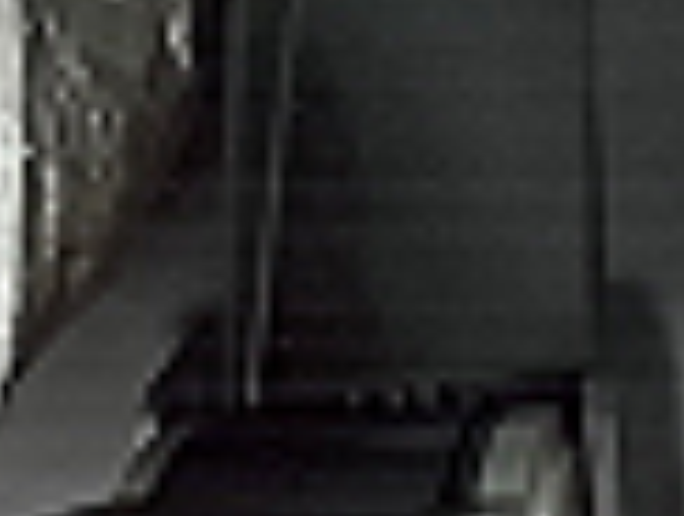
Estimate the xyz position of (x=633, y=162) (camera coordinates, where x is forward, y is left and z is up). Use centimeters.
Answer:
(41.4, -12.3, 4.0)

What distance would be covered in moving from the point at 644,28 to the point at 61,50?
234 millimetres

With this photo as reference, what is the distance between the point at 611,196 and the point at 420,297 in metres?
0.113

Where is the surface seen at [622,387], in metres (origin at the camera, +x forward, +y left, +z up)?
(0.383, -0.109, -0.050)

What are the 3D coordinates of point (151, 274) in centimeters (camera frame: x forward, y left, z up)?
(53.7, 9.4, -0.9)

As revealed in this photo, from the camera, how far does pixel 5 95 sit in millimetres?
327

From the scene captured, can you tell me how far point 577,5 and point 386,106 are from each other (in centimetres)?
11.0

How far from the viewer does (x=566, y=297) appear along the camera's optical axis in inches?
17.66

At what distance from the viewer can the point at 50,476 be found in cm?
52.4

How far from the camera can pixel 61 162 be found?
0.347m

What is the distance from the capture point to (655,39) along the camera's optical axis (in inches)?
16.54

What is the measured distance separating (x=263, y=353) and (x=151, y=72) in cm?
17.3

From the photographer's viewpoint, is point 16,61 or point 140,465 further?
point 140,465

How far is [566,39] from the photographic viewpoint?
477 mm

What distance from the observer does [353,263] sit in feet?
1.683

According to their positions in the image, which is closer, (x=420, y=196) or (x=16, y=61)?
(x=16, y=61)

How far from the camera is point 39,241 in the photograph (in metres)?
0.341

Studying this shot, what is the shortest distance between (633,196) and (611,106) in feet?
0.138

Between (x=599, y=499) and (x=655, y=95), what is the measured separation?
173 mm

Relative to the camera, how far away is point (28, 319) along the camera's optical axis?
0.340m
